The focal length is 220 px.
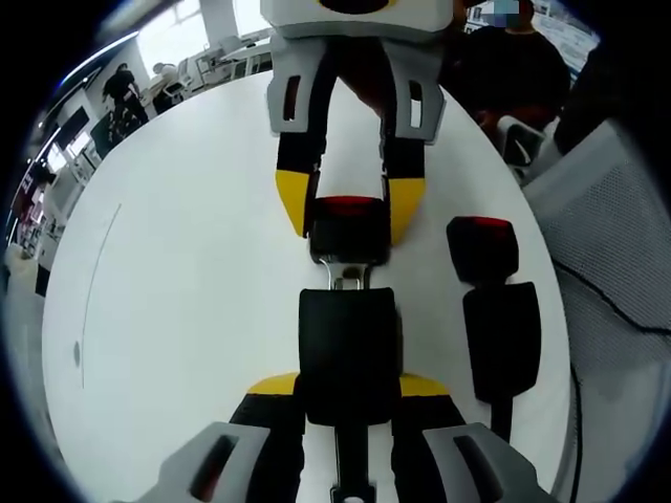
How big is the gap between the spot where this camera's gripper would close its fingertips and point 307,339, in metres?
0.039

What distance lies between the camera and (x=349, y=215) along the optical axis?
139 millimetres

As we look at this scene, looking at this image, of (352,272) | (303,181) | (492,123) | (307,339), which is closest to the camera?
(307,339)

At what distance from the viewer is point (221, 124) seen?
24.2 cm

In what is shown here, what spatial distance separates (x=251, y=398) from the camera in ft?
0.245

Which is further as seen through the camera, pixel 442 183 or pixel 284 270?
pixel 442 183

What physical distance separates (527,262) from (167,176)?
414mm

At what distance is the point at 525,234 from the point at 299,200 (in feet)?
0.659

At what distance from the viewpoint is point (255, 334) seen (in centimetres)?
13.1

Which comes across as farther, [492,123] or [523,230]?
[492,123]

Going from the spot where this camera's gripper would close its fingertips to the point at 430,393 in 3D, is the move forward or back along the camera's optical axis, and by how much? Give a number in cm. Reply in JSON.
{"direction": "back", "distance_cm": 3.7}

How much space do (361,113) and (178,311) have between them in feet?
0.940

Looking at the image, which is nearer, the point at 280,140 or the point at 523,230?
the point at 280,140

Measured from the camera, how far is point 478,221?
13.2 cm

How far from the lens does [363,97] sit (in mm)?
121

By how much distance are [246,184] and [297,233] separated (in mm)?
87

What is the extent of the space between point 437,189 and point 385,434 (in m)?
0.193

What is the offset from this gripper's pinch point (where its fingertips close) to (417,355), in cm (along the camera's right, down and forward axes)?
(4.2, -0.4, 0.8)

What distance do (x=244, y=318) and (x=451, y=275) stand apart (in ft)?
0.476

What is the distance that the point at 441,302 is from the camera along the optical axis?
0.448 ft

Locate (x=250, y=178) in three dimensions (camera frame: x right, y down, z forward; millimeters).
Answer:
(-90, -84, 186)

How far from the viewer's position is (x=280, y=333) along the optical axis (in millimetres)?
131

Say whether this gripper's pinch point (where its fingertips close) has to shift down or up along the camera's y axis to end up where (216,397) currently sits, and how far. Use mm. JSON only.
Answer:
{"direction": "down", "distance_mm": 30}

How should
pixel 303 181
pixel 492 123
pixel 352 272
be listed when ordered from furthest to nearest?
1. pixel 492 123
2. pixel 352 272
3. pixel 303 181

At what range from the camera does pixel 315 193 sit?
0.138 meters

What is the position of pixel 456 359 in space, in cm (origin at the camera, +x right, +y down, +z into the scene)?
(7.2, 6.0, 12.1)

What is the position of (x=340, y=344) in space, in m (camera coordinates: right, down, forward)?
(-0.002, 0.034, 0.093)
